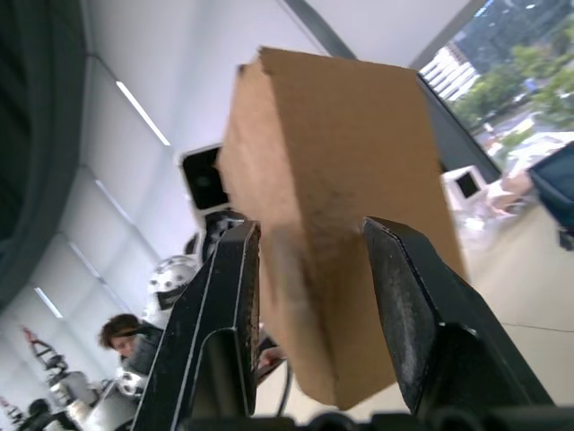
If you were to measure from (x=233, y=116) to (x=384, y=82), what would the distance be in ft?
0.173

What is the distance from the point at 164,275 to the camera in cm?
30.8

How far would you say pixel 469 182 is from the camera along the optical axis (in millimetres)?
622

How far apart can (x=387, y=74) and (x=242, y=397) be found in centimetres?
10.0

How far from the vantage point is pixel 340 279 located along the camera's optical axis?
0.311 ft

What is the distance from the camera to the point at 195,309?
6.3cm

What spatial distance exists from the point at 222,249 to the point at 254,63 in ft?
0.178

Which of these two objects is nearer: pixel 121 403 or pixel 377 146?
pixel 377 146

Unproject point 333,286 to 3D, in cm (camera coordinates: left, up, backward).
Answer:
(-1.2, -2.0, -9.4)

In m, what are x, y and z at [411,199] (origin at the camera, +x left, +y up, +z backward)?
(-0.039, 0.004, -0.111)

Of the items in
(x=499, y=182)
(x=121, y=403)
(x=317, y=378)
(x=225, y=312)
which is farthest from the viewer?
(x=499, y=182)

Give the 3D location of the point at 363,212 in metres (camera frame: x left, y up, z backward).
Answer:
(-0.022, 0.000, -0.101)

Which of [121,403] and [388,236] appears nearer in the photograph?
[388,236]

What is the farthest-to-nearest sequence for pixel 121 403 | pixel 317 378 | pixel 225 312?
pixel 121 403 → pixel 317 378 → pixel 225 312

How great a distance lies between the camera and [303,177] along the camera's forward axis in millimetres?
94

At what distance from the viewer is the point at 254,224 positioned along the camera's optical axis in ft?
0.262

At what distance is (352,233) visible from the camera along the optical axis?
0.098 metres

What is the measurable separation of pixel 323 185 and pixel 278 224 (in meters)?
0.019

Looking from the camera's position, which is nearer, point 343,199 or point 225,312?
point 225,312

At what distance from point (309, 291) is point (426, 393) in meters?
0.038

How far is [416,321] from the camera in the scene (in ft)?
0.212

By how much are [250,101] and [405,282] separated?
7.1cm

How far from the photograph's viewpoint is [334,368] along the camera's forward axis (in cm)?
9.2
